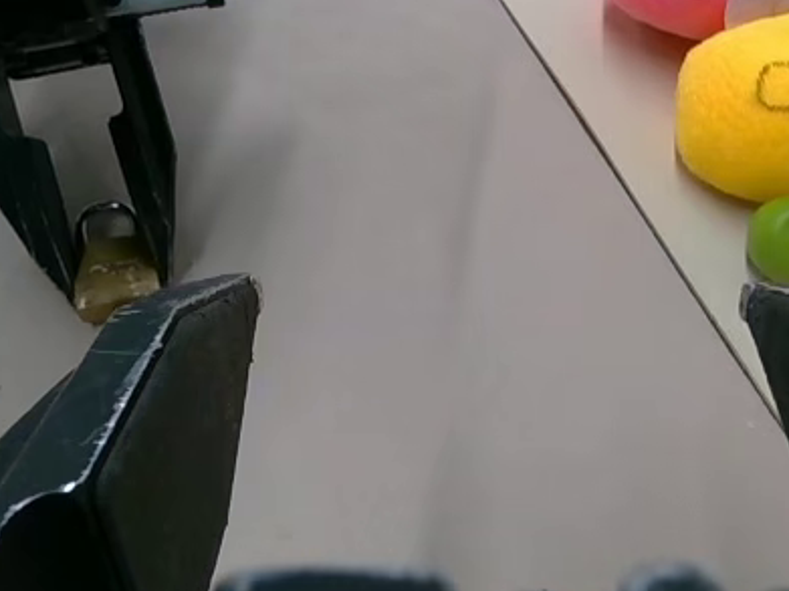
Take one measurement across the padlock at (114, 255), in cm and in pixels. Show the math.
Real span ≈ 2.0 cm
Edge pixels: (74, 275), (144, 242)
Span in pixels = √((144 − 74)² + (275 − 242)²) = 77 px
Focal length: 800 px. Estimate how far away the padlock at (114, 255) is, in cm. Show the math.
Distance = focal length × real span / span in pixels = 800 × 2.0 / 77 = 20.8 cm
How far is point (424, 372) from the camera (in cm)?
22.2
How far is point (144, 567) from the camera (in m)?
0.06
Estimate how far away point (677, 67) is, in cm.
29.7
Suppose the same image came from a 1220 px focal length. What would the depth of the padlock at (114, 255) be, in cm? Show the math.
Distance = focal length × real span / span in pixels = 1220 × 2.0 / 77 = 31.7 cm
